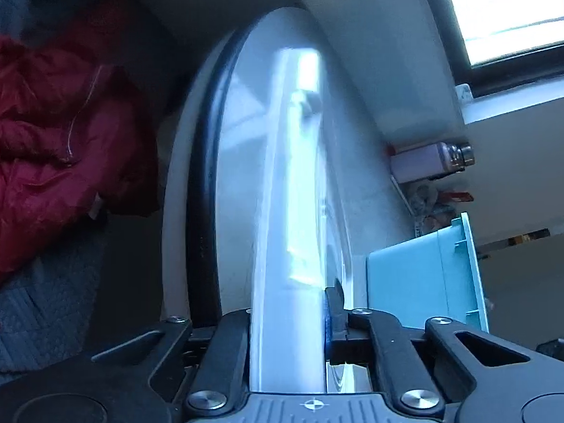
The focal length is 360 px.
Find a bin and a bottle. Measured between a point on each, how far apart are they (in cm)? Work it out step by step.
Bin: at (421, 280), depth ≈ 50.5 cm
Bottle: at (431, 160), depth ≈ 91.4 cm
Difference in the image plane ≈ 27.5 cm
Depth difference = 91.4 - 50.5 = 40.9 cm
Straight-line distance = √(difference in the image plane² + depth difference²) = √(27.5² + 40.9²) = 49.3 cm
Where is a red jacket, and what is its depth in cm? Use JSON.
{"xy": [17, 165], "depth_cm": 31.9}
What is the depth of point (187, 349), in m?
0.087
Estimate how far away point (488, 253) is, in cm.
208.6
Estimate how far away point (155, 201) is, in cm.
59.0
